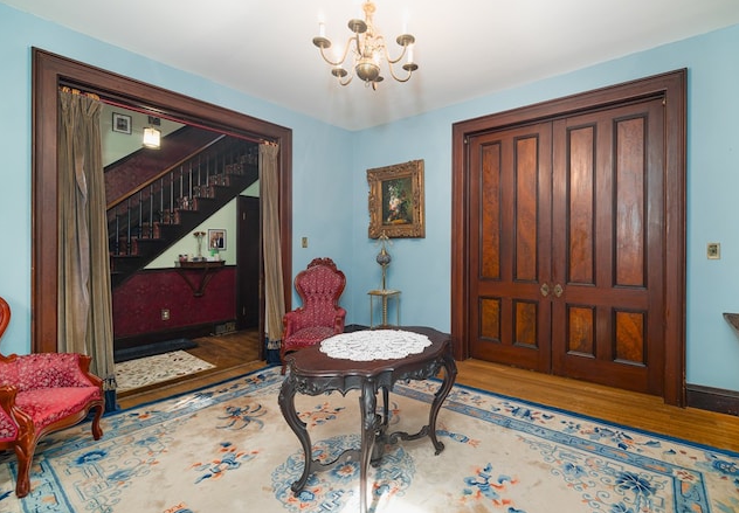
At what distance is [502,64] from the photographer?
10.9 feet

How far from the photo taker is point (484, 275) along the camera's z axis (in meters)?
4.16

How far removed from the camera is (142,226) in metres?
5.24

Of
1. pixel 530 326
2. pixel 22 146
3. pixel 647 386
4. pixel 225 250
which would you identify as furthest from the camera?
pixel 225 250

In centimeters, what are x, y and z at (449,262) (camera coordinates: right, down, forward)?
(90, 7, 425)

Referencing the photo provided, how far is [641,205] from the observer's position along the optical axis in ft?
10.5

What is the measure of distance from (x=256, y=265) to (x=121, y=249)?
1.88 metres

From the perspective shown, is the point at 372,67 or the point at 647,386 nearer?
the point at 372,67

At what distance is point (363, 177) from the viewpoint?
16.5 ft

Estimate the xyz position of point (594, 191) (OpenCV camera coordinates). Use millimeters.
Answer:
(2062, -600, 3446)

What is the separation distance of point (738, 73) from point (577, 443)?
9.51 ft

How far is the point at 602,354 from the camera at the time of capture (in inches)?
135

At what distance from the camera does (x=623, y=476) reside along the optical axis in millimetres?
2050

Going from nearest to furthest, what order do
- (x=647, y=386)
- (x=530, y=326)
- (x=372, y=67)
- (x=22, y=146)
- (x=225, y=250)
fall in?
(x=372, y=67), (x=22, y=146), (x=647, y=386), (x=530, y=326), (x=225, y=250)

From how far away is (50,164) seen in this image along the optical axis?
269cm

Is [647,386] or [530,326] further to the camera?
[530,326]

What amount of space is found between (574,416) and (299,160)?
3.69m

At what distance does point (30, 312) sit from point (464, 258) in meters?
3.76

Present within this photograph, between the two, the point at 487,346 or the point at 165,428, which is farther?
the point at 487,346

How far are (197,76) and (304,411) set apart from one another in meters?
3.13

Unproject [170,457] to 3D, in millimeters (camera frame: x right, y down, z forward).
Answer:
(-1197, 1208, 2273)

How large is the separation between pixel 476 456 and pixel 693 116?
9.88 feet

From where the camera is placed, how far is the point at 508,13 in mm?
2589
